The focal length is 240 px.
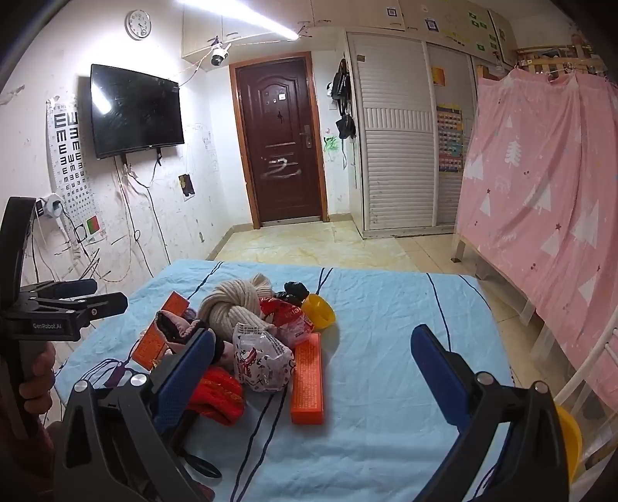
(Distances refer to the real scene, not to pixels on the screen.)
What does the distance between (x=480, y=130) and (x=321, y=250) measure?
5.564ft

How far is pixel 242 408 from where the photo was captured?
0.152 m

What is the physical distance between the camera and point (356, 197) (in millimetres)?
2276

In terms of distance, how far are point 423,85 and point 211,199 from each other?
2.383 m

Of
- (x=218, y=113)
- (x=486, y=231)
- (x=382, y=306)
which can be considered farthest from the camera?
(x=218, y=113)

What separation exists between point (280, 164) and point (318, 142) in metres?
0.496

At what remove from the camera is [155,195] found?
1.314 metres

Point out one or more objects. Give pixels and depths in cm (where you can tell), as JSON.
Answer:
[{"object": "wall television", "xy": [134, 112], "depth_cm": 88.2}, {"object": "clear printed bag", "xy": [262, 357]}, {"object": "red wrapper", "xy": [285, 314], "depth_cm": 22.0}, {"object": "pink curtain", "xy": [540, 200]}, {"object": "yellow cup", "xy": [318, 311], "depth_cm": 26.5}, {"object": "wardrobe", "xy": [398, 135], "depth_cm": 177.3}]

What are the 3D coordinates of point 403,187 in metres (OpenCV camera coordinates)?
(0.871, -0.708, 2.012)

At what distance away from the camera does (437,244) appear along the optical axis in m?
2.017

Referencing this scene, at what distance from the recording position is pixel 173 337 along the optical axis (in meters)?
0.161

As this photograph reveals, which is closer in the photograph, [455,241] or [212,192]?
[455,241]

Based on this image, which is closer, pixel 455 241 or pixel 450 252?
pixel 455 241

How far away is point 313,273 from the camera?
1.227 feet

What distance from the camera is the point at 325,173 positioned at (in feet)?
8.322

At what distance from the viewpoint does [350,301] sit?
1.008 feet

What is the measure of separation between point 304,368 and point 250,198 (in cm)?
269.1

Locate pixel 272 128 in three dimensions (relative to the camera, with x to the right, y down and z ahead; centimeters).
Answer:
(-41.8, -149.3, 230.7)
